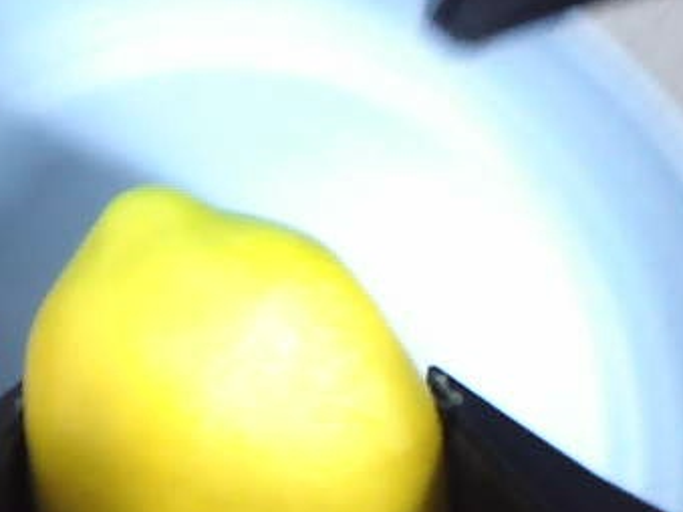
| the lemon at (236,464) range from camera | 9.7 centimeters |
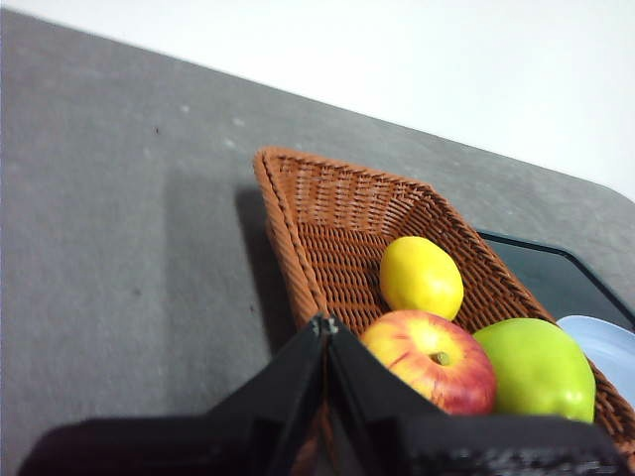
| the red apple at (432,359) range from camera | 22.2 centimeters |
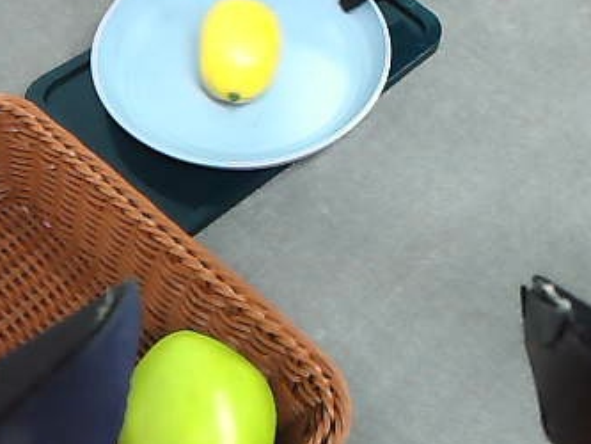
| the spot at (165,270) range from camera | 43.6 centimeters |
